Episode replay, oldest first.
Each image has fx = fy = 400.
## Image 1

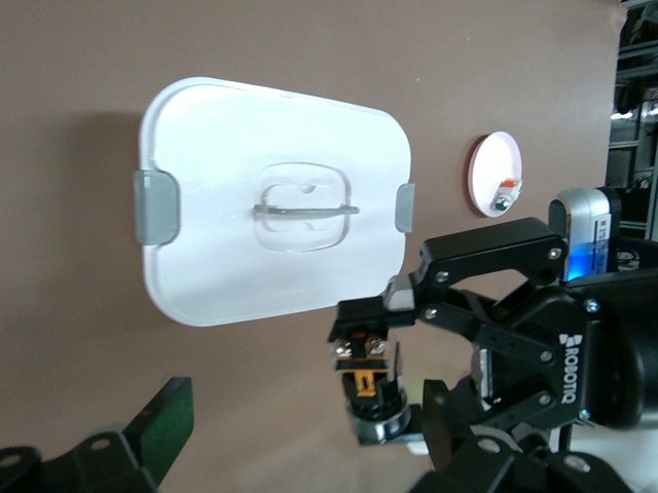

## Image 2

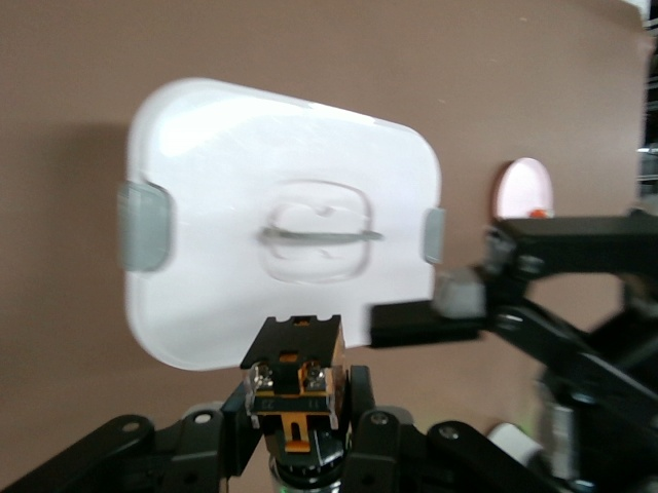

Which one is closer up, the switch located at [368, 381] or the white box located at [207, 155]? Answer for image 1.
the switch
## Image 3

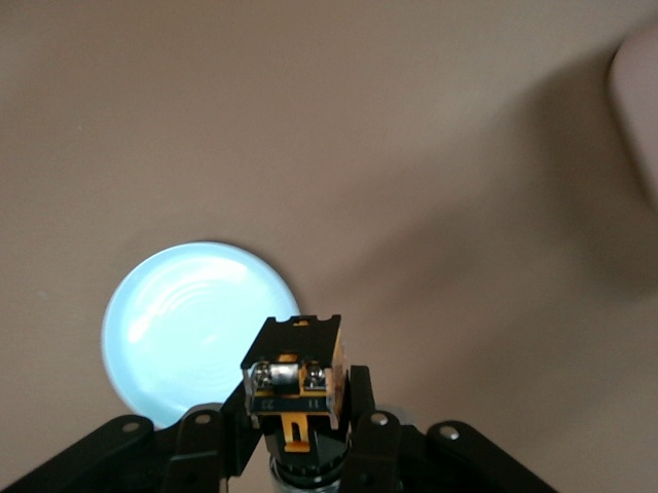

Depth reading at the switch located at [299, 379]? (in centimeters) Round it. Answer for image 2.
Close to 11 cm.
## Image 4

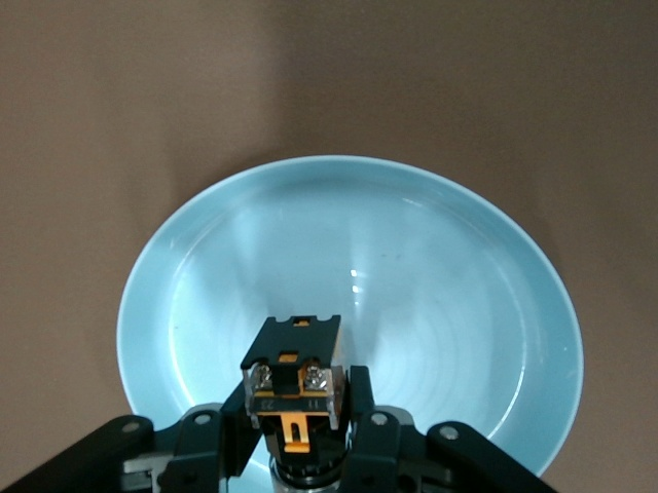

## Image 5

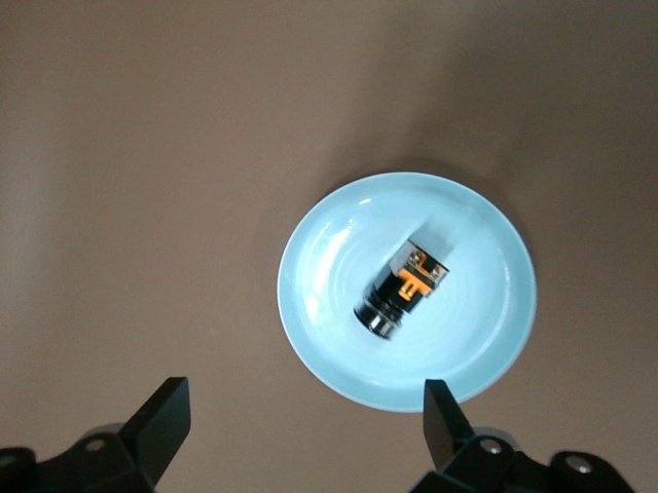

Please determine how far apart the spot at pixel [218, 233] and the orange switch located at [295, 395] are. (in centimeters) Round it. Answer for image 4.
Best guess: 7 cm.
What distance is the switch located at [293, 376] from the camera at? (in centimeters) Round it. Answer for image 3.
11 cm.
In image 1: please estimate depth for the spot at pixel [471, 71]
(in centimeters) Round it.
Its depth is about 80 cm.
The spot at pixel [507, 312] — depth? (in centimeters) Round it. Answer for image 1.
Maybe 19 cm.
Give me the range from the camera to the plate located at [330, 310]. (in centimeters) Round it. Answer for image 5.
Somewhere near 31 cm.
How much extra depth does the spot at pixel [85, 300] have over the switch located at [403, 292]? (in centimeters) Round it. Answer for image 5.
Close to 10 cm.
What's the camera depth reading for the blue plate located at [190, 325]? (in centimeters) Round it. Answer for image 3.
38 cm, roughly.
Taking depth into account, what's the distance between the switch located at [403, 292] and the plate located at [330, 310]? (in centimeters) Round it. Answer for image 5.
I get 7 cm.
